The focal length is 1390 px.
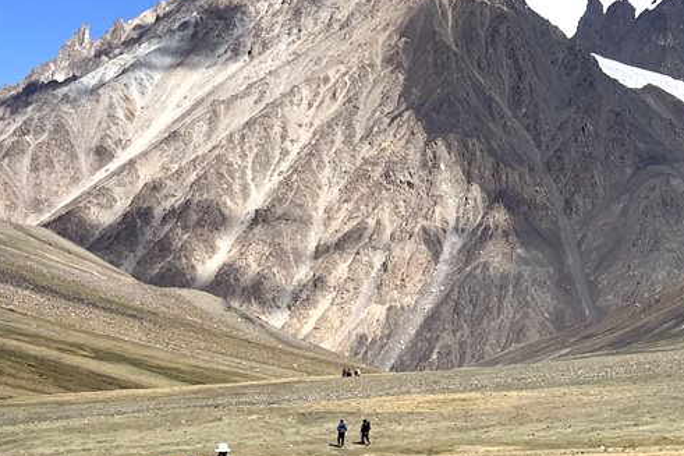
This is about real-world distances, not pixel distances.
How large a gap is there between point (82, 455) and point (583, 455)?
24107mm

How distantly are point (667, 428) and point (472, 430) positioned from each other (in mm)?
10355

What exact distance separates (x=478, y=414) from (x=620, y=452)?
1785 centimetres

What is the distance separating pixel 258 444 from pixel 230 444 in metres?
1.42

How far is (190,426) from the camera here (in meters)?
77.6

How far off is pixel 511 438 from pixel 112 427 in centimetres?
2254

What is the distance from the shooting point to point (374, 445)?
70.5 meters

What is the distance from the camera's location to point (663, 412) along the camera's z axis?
2976 inches

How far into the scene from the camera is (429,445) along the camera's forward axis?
6914cm

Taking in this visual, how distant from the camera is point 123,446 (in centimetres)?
6998

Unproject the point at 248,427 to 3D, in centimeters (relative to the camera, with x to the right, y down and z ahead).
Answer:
(-511, 1094, 7661)

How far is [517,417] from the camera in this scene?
254 ft

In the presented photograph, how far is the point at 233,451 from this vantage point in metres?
69.6

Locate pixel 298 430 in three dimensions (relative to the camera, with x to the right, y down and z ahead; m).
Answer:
(-2.37, 11.14, 76.81)

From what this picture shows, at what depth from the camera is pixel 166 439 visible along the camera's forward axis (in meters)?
72.2

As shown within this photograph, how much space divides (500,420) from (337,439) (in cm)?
1077

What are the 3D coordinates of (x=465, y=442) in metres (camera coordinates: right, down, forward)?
(6.22, 10.78, 69.62)

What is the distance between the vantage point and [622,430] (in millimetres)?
70410
